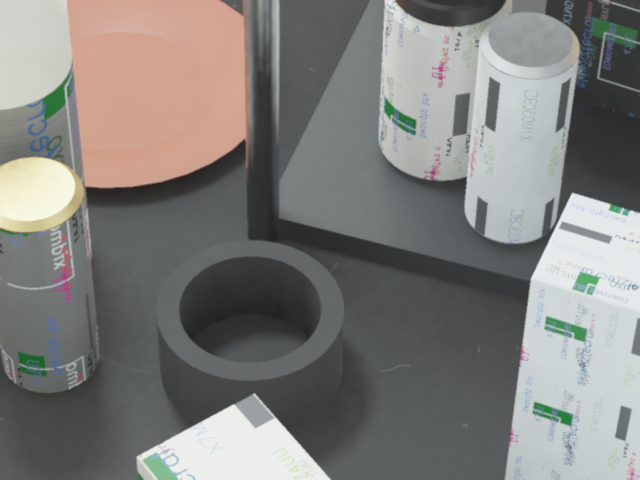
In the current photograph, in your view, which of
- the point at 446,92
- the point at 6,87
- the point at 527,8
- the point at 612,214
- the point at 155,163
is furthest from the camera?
the point at 527,8

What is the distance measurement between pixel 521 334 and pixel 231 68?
0.882 ft

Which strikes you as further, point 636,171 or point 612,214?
point 636,171

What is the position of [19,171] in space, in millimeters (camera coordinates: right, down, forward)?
(-152, -35, 1025)

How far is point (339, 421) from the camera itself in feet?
3.565

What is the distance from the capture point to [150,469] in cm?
96.9

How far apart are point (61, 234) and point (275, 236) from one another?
0.636 ft

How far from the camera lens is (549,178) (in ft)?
3.676

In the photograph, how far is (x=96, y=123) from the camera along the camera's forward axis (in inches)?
48.81

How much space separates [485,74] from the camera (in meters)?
1.077

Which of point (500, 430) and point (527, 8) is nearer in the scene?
point (500, 430)

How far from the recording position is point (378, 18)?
1292 mm

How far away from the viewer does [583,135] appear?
1219 millimetres

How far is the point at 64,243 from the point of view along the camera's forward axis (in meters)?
1.016

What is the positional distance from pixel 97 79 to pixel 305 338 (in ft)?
0.811

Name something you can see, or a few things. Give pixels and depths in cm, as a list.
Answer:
- plate (156,87): 126.3 cm

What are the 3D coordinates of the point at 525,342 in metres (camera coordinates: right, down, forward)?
(0.097, 0.048, 0.956)

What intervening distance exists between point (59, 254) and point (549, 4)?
35.5 centimetres
